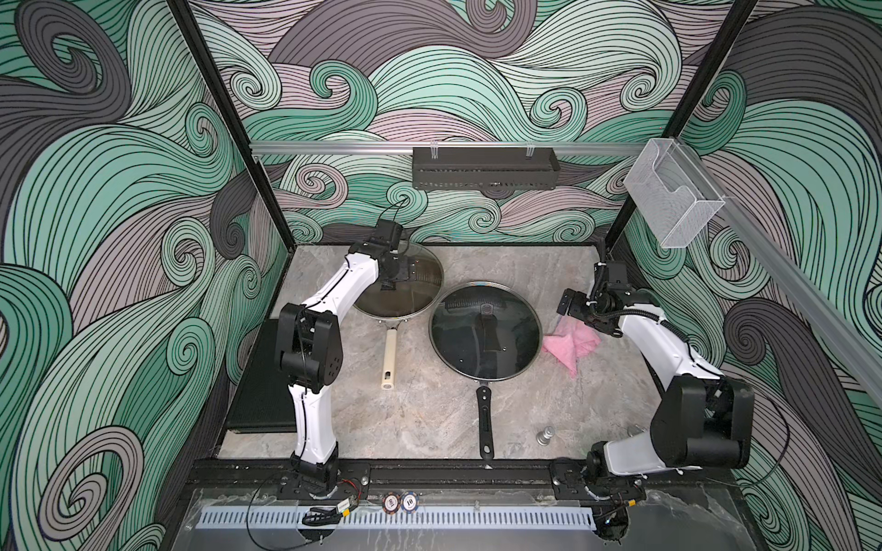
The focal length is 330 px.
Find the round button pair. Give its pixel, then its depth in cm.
(409, 499), 72.5 cm
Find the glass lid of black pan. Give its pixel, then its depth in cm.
(485, 332), 106.2 cm
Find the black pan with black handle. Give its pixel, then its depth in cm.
(484, 333), 106.2 cm
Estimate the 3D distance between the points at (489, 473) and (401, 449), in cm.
20.9
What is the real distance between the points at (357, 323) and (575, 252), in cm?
81.7
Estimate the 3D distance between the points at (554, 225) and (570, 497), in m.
0.844
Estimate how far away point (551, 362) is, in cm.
94.1
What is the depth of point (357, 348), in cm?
97.0
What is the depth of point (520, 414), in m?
0.848
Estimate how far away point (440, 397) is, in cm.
87.9
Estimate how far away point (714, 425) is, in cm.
45.1
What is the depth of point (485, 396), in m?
0.796
